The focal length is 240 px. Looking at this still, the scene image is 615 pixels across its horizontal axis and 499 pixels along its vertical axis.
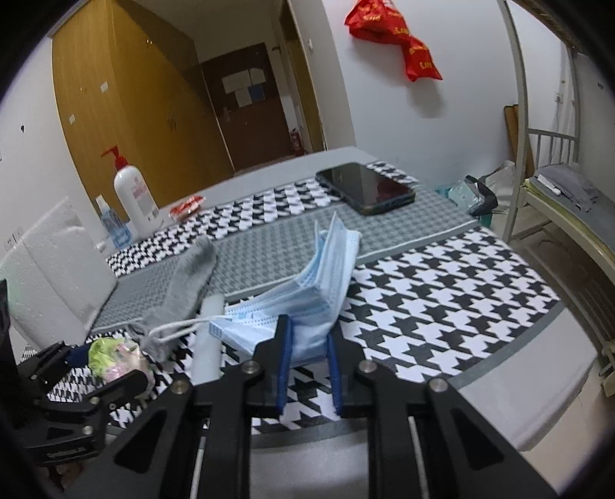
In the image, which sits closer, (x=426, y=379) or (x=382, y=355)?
(x=426, y=379)

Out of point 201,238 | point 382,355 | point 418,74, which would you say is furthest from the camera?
point 418,74

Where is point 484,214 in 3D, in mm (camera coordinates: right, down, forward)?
(1068, -285, 1112)

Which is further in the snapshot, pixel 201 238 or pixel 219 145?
pixel 219 145

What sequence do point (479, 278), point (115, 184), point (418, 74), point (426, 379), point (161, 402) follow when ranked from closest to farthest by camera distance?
1. point (161, 402)
2. point (426, 379)
3. point (479, 278)
4. point (115, 184)
5. point (418, 74)

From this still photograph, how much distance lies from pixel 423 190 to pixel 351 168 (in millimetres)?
126

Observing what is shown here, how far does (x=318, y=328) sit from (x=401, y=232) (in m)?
0.15

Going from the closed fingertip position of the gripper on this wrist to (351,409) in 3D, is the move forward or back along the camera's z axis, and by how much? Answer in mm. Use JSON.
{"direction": "back", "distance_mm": 64}

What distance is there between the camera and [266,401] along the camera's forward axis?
0.07 m

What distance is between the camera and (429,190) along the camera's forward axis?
272 millimetres

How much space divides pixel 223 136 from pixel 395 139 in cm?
306.0

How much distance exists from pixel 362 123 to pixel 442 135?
583 mm

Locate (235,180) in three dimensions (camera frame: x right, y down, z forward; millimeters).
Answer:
(-164, -181, 493)

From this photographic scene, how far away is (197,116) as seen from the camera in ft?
7.32

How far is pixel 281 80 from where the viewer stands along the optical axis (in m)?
2.83

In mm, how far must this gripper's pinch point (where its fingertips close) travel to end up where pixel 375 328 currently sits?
48

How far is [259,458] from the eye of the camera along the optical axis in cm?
9.5

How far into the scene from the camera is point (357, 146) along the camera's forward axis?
47.31 inches

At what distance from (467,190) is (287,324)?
160.8 cm

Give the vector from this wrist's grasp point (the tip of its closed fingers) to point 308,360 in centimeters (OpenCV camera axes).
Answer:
(-0.1, 1.4, -1.6)

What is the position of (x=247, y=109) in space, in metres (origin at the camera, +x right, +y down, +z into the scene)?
(-0.945, -2.380, 3.037)

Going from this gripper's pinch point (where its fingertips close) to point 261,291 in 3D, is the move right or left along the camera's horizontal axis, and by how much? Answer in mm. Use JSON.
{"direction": "left", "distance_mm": 41}

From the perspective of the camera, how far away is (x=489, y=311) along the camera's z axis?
128 millimetres

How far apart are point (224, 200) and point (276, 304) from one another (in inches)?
13.52

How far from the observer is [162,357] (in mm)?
144

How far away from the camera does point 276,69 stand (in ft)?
8.87

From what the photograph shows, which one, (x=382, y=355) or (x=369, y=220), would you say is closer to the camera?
(x=382, y=355)
